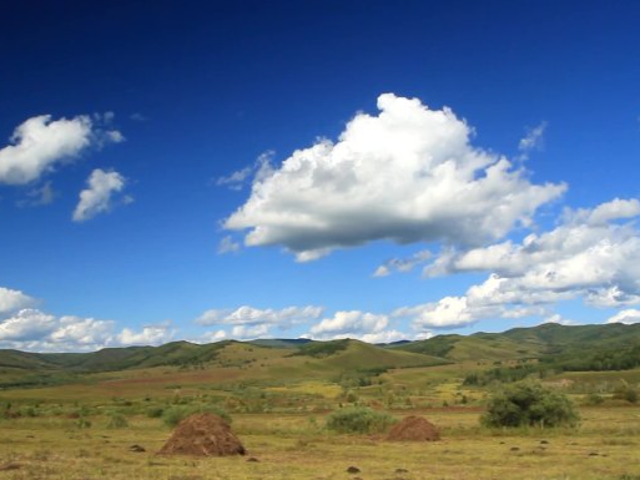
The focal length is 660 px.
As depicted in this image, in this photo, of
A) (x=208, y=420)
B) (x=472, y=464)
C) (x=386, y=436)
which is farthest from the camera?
(x=386, y=436)

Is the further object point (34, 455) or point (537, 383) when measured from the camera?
point (537, 383)

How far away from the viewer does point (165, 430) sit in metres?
59.6

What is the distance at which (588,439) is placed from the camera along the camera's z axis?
1800 inches

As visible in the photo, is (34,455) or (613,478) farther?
(34,455)

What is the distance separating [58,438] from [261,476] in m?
27.5

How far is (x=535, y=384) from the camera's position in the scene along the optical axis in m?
56.3

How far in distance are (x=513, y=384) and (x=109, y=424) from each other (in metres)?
38.8

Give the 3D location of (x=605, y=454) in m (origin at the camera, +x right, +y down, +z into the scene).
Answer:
(15.38, 11.59, 36.10)

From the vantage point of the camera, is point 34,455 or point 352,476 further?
point 34,455

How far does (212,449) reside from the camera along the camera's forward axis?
1459 inches

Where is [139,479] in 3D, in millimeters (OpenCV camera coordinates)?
(-7226, 9571, 25868)

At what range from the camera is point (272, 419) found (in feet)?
252

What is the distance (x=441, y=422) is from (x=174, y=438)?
36873 millimetres

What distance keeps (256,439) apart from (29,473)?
25336mm

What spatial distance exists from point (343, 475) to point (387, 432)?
88.6 feet

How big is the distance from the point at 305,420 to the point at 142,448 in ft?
110

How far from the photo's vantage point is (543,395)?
55.3 m

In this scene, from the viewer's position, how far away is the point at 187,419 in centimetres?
4020

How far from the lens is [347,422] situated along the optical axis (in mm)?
56689

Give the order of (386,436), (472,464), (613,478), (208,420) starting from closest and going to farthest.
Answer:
1. (613,478)
2. (472,464)
3. (208,420)
4. (386,436)

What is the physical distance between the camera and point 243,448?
40946mm

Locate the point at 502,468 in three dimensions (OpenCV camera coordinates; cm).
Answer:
(854, 1075, 3124)
